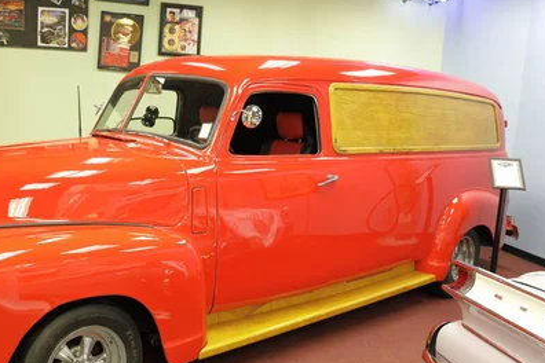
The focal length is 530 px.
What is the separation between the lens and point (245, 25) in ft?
19.3

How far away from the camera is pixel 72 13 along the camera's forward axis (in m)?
5.23

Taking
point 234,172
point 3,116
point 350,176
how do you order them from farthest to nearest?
1. point 3,116
2. point 350,176
3. point 234,172

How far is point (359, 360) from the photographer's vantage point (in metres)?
3.24

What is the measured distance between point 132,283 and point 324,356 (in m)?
1.50

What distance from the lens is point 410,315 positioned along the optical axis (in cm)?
405

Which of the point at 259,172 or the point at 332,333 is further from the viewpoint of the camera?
the point at 332,333

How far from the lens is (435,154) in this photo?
396 cm

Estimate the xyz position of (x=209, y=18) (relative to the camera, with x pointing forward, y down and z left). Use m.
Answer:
(5.71, -1.75, 0.68)

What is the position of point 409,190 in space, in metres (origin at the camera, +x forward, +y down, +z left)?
(3.71, 0.06, -0.92)

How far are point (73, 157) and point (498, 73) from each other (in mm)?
5073

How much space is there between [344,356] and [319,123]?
1427 mm

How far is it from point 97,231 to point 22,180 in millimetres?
398

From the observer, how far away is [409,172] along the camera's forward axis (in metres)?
3.70

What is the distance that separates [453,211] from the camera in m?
4.12

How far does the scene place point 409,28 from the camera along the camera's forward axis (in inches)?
258

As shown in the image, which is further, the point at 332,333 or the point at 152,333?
the point at 332,333

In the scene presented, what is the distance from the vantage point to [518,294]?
205 cm

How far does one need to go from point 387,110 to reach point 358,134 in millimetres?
368

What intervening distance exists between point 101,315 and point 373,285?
83.7 inches

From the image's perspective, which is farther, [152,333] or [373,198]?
[373,198]

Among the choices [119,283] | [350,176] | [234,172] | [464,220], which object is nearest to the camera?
[119,283]

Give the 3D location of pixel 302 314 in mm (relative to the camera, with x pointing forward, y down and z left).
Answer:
(3154, 786, -171)
